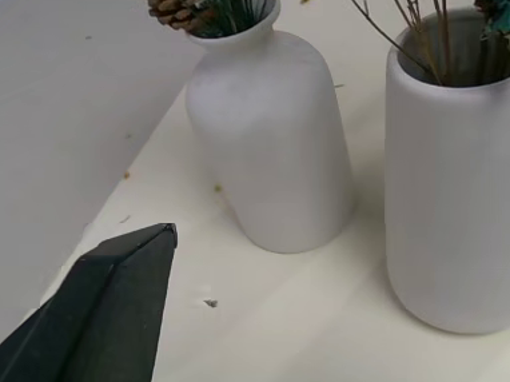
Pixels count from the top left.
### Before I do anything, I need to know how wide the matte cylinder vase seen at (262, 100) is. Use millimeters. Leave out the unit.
69

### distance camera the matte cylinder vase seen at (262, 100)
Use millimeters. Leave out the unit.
231

